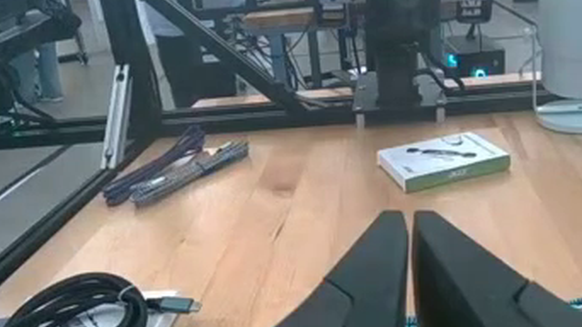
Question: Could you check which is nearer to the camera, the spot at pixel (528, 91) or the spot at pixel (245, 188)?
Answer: the spot at pixel (245, 188)

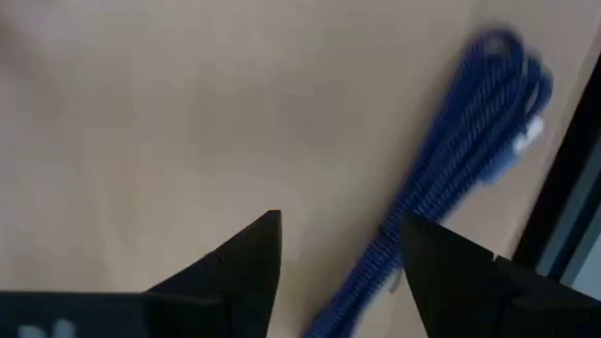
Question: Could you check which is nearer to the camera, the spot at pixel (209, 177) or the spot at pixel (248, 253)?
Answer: the spot at pixel (248, 253)

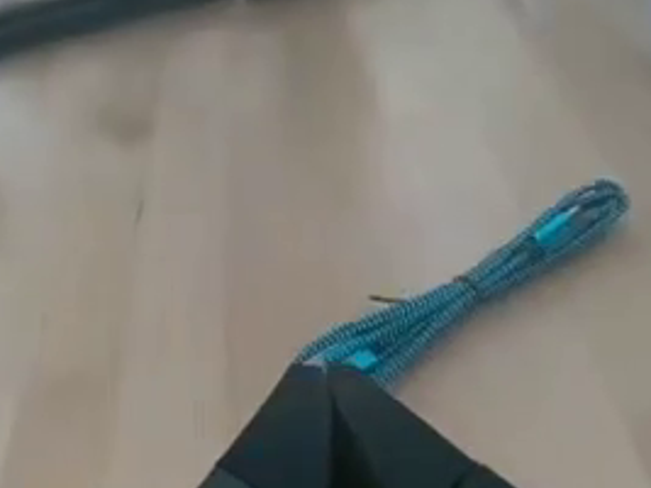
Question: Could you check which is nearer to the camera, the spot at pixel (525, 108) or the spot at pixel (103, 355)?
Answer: the spot at pixel (103, 355)

